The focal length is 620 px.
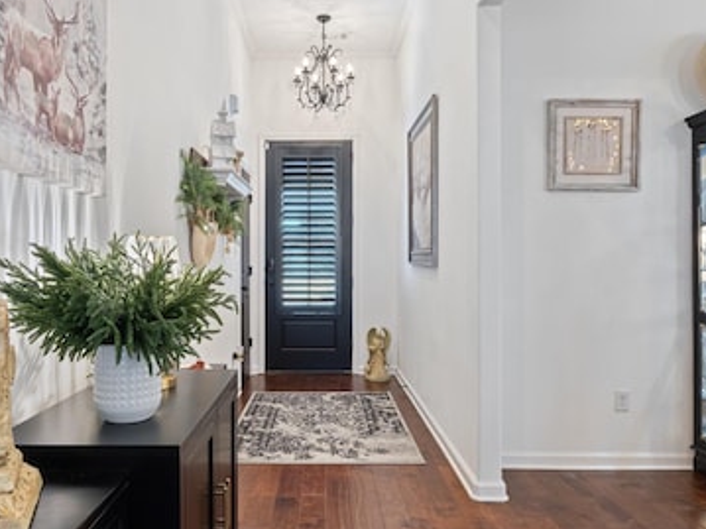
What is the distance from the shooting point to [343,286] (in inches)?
251

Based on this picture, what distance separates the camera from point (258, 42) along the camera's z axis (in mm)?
6070

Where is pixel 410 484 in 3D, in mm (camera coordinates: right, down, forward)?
(293, 1149, 3237)

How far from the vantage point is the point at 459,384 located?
353 cm

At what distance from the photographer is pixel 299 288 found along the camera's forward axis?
6406mm

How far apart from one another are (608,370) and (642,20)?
199 cm

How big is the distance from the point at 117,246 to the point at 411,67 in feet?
14.5

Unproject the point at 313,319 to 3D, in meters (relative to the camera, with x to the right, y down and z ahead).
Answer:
(-0.42, 0.57, 6.39)

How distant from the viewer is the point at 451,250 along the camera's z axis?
378 centimetres

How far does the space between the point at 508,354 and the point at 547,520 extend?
3.17 ft

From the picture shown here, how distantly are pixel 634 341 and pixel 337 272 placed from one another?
10.9ft

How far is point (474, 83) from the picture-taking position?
3.16 metres

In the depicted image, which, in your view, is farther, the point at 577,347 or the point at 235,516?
the point at 577,347

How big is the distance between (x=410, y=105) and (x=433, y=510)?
3.74 metres

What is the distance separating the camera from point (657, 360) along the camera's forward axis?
11.7 ft

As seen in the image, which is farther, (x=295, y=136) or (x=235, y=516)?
(x=295, y=136)

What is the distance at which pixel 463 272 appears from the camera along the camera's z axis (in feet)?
11.3

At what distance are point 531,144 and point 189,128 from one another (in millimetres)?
1943

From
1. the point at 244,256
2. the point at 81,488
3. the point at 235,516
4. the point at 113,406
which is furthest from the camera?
the point at 244,256

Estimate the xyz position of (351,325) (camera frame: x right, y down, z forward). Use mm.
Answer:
(-29, 630, 6376)

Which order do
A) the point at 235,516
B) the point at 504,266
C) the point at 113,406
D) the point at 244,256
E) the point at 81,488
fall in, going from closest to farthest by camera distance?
the point at 81,488
the point at 113,406
the point at 235,516
the point at 504,266
the point at 244,256

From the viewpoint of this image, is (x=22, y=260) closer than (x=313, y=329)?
Yes

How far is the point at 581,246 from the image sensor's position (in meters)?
3.57
